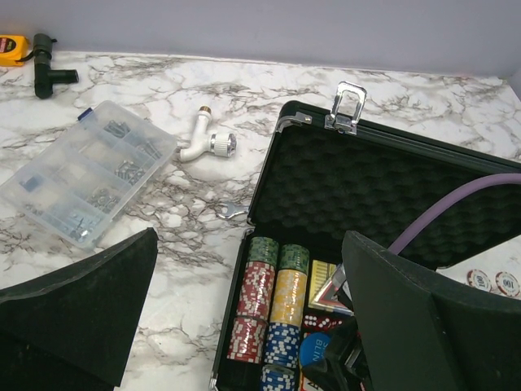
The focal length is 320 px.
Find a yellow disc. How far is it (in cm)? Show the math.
Position in the image: (290, 287)
Edges: (285, 322), (293, 270)
Apparent size = sqrt((293 - 285)^2 + (322 - 270)^2) = 53 px
Real size ≈ 6.4 cm
Depth = focal length * real size / apparent size = 320 * 6.4 / 53 = 38.6 cm
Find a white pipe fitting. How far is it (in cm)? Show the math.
Position in the image: (221, 144)
Edges: (193, 133), (233, 152)
Apparent size = sqrt((233 - 193)^2 + (152 - 133)^2) = 44 px
Real size ≈ 7.2 cm
Depth = focal length * real size / apparent size = 320 * 7.2 / 44 = 52.4 cm
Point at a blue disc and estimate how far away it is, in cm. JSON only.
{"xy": [313, 345], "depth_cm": 38.0}
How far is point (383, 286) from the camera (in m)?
0.101
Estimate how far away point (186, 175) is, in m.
0.501
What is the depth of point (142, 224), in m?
0.451
